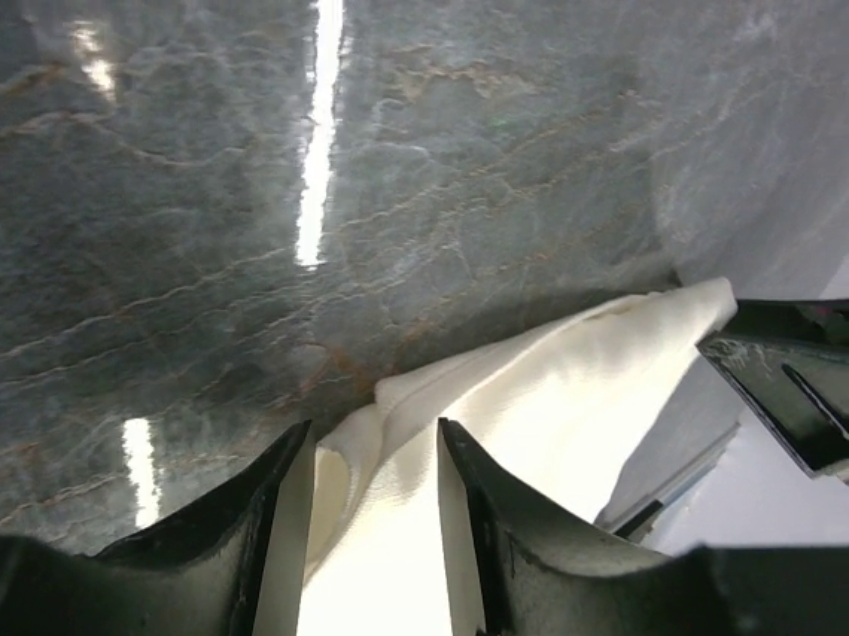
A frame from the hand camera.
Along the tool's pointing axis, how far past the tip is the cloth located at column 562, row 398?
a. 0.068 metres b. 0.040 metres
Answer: b.
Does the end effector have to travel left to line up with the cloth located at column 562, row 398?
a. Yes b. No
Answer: b.
